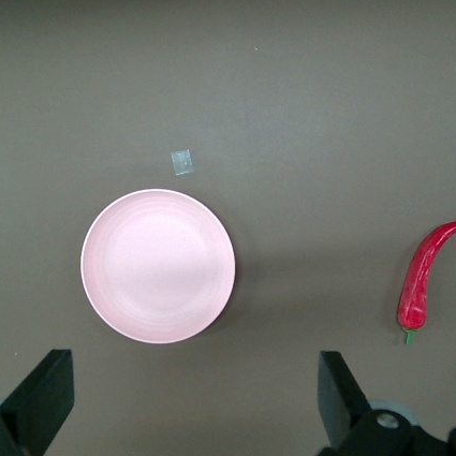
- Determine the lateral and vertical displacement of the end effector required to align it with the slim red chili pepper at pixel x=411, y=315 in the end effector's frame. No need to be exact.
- Right 10 inches / down 4 inches
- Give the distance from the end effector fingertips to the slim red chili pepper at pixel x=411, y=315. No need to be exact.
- 17 inches
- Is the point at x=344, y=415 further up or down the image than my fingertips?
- Down
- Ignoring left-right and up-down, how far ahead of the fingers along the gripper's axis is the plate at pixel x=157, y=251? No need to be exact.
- 15 inches
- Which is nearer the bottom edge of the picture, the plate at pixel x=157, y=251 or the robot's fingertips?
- The robot's fingertips
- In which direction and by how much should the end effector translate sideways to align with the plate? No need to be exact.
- Left 3 inches
